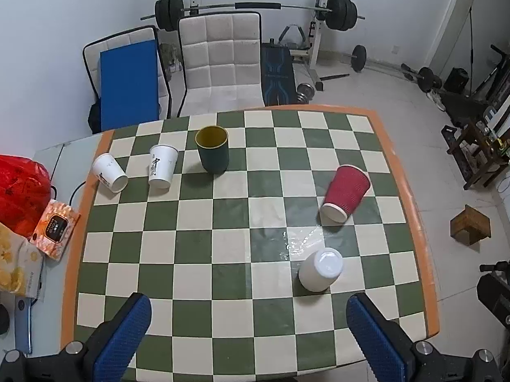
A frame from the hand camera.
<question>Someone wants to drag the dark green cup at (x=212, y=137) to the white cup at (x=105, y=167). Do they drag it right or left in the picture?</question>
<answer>left</answer>
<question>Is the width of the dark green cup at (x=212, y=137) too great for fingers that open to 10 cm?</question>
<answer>no</answer>
